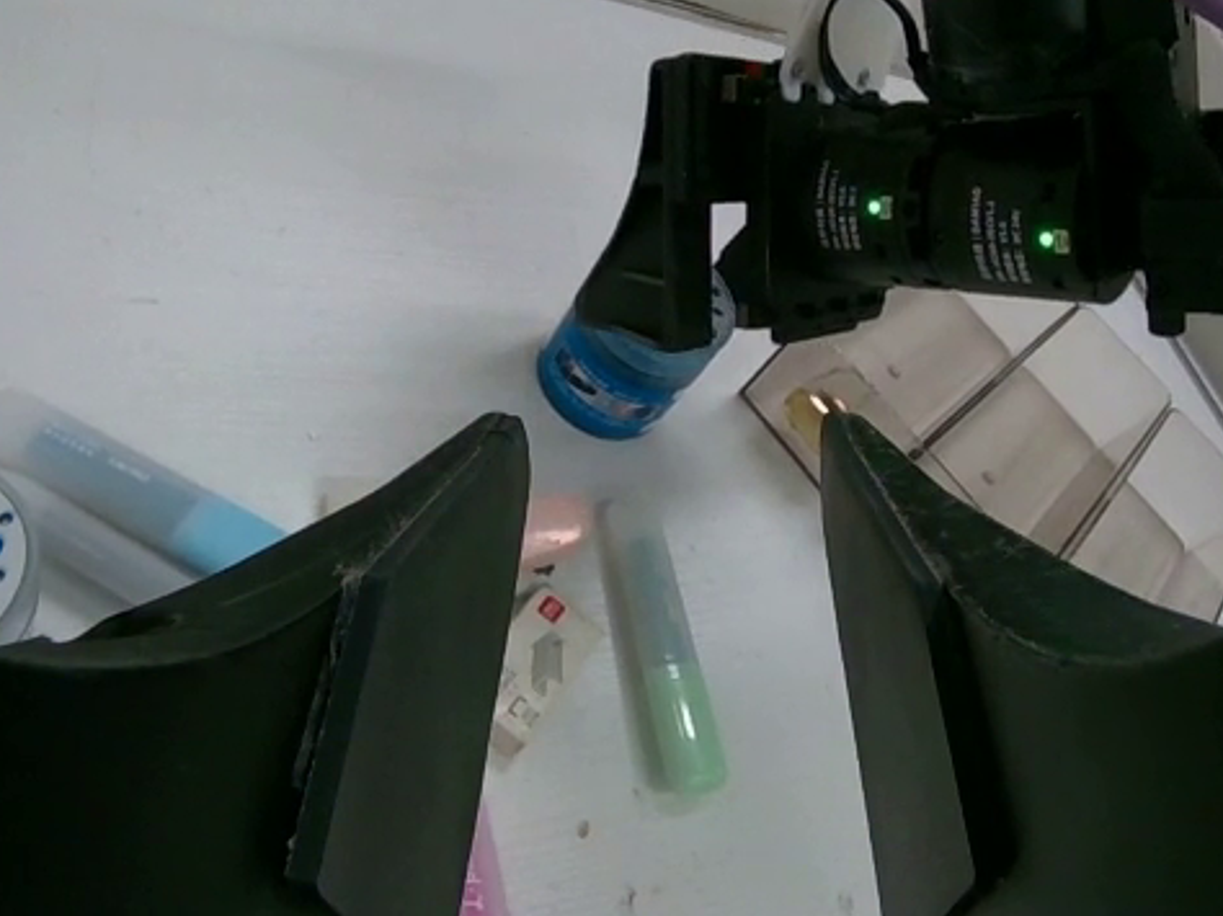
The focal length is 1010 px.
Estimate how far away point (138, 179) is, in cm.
41.3
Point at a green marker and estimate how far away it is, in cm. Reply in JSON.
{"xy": [666, 682], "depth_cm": 38.9}
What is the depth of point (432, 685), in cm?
9.8
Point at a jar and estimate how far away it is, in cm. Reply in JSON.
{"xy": [628, 365], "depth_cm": 41.5}
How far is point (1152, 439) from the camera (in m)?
0.668
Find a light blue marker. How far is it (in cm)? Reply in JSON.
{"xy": [125, 476], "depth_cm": 32.7}
